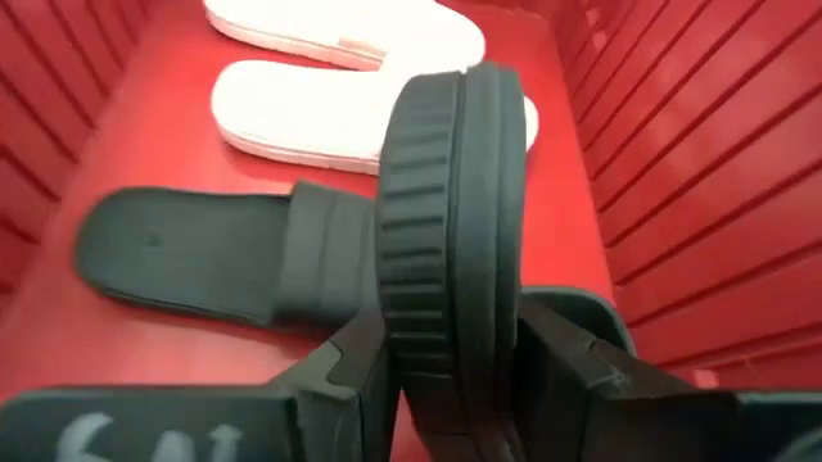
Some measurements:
What left-right shift would put the TCP in line with the pink slide at (303, 116)?
[A] right 3.7 inches
[B] left 3.7 inches
Answer: B
Does the direction the gripper faces take it within 2 inches of the black slide at (258, 258)?
[A] No
[B] Yes
Answer: A
What's the forward offset of the black slide at (258, 258) from the fingertips along the tool axis?
[A] 2.6 inches
[B] 5.3 inches
[C] 1.3 inches
Answer: B
Where is the strap at (326, 286) left-right relative to the gripper fingers, and how far?
[A] right 2.3 inches
[B] left 2.3 inches
Answer: B
